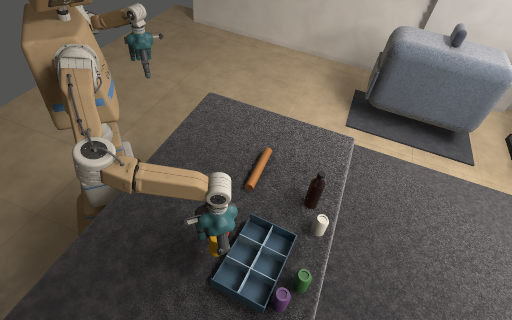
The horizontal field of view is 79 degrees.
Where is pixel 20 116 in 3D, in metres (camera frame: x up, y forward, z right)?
(0.370, 2.660, -2.003)

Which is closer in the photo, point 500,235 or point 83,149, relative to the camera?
point 83,149

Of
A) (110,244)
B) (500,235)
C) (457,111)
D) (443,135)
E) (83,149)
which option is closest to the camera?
(83,149)

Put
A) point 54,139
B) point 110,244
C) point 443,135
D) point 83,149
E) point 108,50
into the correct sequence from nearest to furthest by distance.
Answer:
point 83,149, point 110,244, point 54,139, point 443,135, point 108,50

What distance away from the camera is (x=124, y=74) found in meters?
3.26

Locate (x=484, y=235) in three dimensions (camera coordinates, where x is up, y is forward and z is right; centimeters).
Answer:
(-55.5, 229.8, 167.9)

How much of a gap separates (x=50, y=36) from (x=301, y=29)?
11.049ft

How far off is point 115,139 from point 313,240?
1.00 meters

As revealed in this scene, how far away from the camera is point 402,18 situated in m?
3.41

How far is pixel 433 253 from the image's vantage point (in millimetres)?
2144

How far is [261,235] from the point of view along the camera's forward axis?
123.0cm

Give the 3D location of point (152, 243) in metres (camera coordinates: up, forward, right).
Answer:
(-0.310, 1.163, -0.385)

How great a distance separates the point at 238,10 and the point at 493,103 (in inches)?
117.43

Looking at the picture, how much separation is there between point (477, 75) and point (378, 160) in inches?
38.85

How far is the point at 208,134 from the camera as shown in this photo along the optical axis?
5.285 feet

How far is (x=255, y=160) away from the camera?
4.985ft

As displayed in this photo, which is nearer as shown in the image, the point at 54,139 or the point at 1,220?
the point at 1,220

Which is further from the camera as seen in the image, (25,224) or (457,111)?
(457,111)

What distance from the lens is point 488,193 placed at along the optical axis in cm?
260.4

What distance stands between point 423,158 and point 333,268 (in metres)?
1.53

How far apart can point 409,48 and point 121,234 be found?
99.06 inches

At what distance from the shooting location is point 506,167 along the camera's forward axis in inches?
114.42

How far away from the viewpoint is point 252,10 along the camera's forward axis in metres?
3.94
